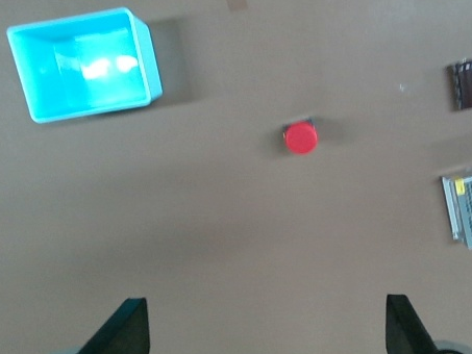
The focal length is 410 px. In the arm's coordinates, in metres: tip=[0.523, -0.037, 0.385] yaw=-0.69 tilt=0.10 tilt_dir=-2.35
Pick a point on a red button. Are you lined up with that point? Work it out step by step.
Red button: at (301, 137)
Where the gripper would land: (290, 143)
Offset right in the picture ≈ 0.015 m
Offset up in the picture ≈ 0.018 m
Picture right, in the arm's axes = (cos(yaw), sin(yaw)) = (cos(-0.69), sin(-0.69)) = (0.771, -0.637)
Picture up, in the arm's axes = (-sin(yaw), cos(yaw)) = (0.637, 0.771)
Move = offset right * picture right + offset up * picture up = 0.015 * (0.771, -0.637) + 0.018 * (0.637, 0.771) = (0.023, 0.004) m
New position = tip + move = (0.523, -0.037) + (0.023, 0.004) = (0.546, -0.033) m
Distance to move = sqrt(0.023^2 + 0.004^2) = 0.023 m
Lined up (within 0.02 m)? 0.023 >= 0.02, so no
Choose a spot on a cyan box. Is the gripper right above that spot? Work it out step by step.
Cyan box: at (152, 74)
Where the gripper would land: (290, 143)
Offset right in the picture ≈ -0.170 m
Offset up in the picture ≈ 0.097 m
Picture right, in the arm's axes = (cos(yaw), sin(yaw)) = (cos(-0.69), sin(-0.69)) = (0.771, -0.637)
Picture up, in the arm's axes = (-sin(yaw), cos(yaw)) = (0.637, 0.771)
Move = offset right * picture right + offset up * picture up = -0.170 * (0.771, -0.637) + 0.097 * (0.637, 0.771) = (-0.069, 0.183) m
New position = tip + move = (0.523, -0.037) + (-0.069, 0.183) = (0.454, 0.146) m
Distance to move = sqrt((-0.069)^2 + 0.183^2) = 0.196 m
Lined up (within 0.02 m)? 0.196 >= 0.02, so no
